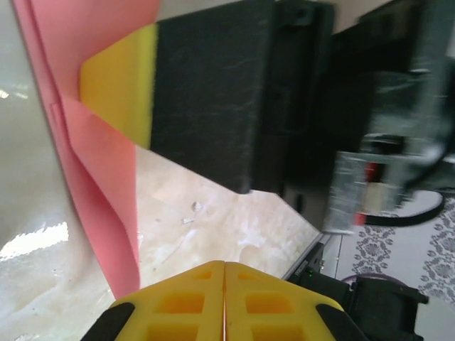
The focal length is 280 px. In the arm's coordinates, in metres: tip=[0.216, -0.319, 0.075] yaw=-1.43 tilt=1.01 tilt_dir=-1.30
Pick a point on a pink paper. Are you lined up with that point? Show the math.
Pink paper: pixel (100, 178)
Spot straight below the gripper: (109, 224)
Gap right in the image ≈ -0.001 m
Gap up in the image ≈ 0.022 m
Image right, in the arm's axes = (cos(yaw), sin(yaw)) = (cos(-1.43), sin(-1.43)) = (0.140, -0.990)
Image up, in the arm's axes = (-sin(yaw), cos(yaw)) = (0.990, 0.140)
Move = gap right * image right + gap up * image up = -0.001 * (0.140, -0.990) + 0.022 * (0.990, 0.140) = (0.022, 0.004) m
Goal = tip + move = (0.216, -0.319) + (0.022, 0.004) = (0.238, -0.315) m
Length of the move = sqrt(0.022^2 + 0.004^2) = 0.022 m
Lined up (within 0.02 m)? 0.022 >= 0.02, so no
